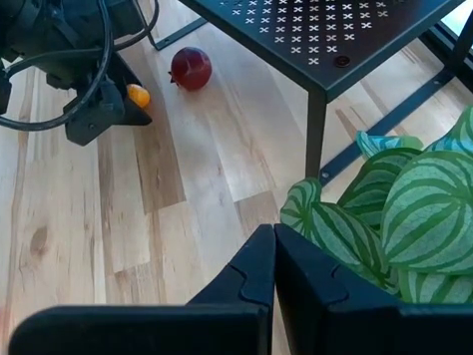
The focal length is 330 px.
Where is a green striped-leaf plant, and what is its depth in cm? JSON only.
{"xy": [452, 213], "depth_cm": 14.7}
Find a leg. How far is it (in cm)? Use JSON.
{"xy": [316, 101], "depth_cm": 20.3}
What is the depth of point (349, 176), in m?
0.311
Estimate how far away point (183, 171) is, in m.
0.342
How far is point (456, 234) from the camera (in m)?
0.146
